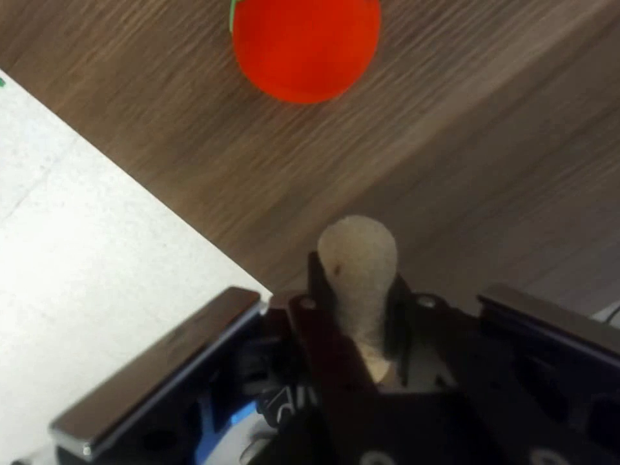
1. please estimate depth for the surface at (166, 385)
The camera is 95 mm from the surface at (166, 385).
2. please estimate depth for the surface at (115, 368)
The camera is 1215 mm from the surface at (115, 368).
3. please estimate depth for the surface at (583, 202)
The camera is 254 mm from the surface at (583, 202).
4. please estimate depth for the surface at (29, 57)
The camera is 189 mm from the surface at (29, 57).
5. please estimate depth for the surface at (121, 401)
The camera is 90 mm from the surface at (121, 401).
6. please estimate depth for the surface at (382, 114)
The camera is 218 mm from the surface at (382, 114).
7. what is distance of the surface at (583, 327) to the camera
Maybe 119 mm.
